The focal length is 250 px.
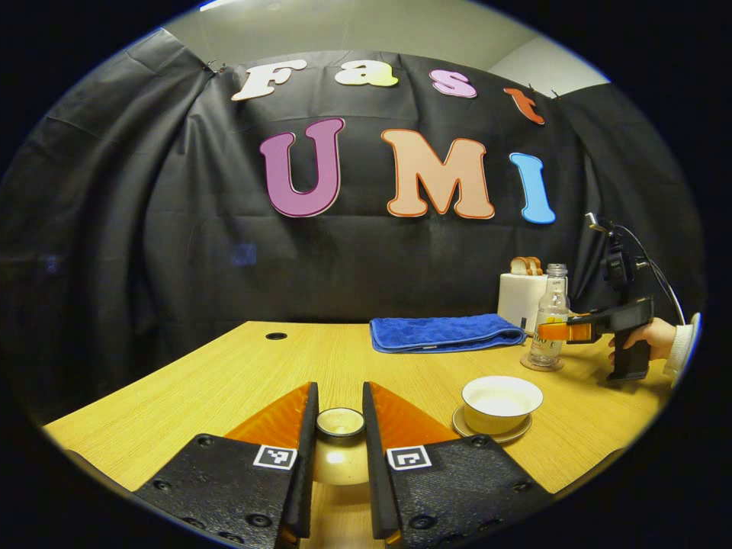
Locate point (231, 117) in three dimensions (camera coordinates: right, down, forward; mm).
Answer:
(-469, -664, 612)

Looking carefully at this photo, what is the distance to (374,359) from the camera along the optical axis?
1.458ft

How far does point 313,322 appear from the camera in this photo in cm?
71.3

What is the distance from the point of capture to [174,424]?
154mm

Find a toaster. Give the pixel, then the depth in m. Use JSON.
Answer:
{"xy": [520, 297], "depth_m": 0.556}

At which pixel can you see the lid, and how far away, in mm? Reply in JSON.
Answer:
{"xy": [341, 438], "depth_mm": 95}

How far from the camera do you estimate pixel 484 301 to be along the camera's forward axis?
0.706m

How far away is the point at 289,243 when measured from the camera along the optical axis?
2.263 ft

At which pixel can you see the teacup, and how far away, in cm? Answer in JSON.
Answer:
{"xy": [501, 402], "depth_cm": 19.2}

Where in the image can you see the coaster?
(542, 364)

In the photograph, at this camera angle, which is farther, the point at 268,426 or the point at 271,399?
the point at 271,399

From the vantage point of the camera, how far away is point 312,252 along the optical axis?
0.690 m

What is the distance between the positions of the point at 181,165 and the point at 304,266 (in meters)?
0.537

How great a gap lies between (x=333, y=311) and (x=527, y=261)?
581 millimetres

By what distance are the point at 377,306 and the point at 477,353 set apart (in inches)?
13.42

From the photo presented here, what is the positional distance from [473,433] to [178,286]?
72.9 centimetres

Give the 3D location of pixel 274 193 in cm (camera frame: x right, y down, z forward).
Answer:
(-26.9, -27.9, 65.6)

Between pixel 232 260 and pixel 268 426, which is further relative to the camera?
pixel 232 260

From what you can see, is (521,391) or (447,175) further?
(447,175)

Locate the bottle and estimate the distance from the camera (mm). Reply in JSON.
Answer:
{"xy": [548, 315], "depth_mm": 323}

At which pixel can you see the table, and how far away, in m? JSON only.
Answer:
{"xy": [220, 381], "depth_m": 0.287}

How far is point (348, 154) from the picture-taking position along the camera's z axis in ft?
2.129

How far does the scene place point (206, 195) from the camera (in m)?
0.590
